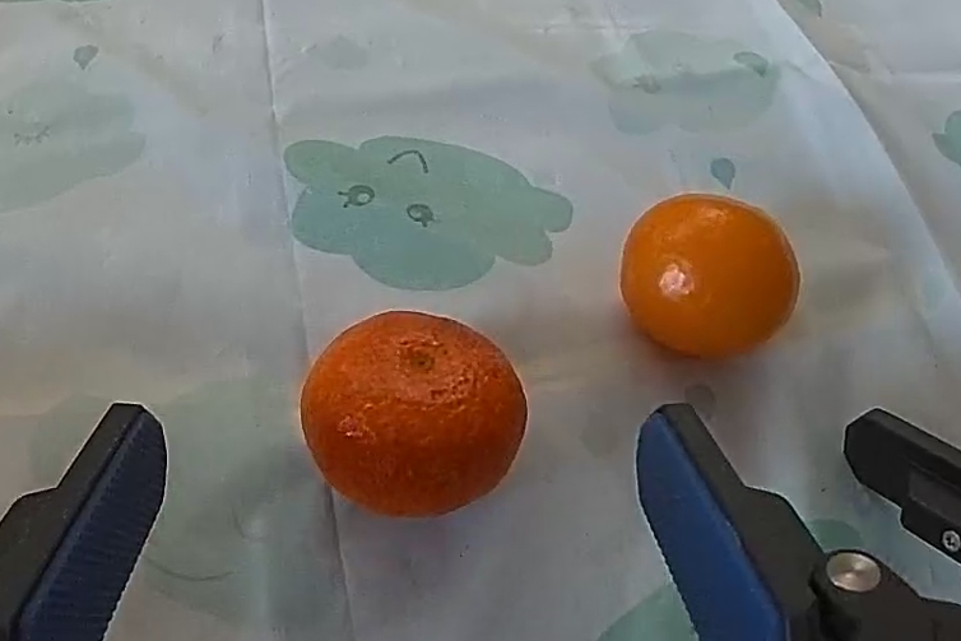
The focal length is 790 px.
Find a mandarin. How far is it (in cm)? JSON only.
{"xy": [412, 410], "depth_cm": 12.4}
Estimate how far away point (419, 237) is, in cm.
17.8
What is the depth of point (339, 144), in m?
0.193
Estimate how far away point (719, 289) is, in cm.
14.5
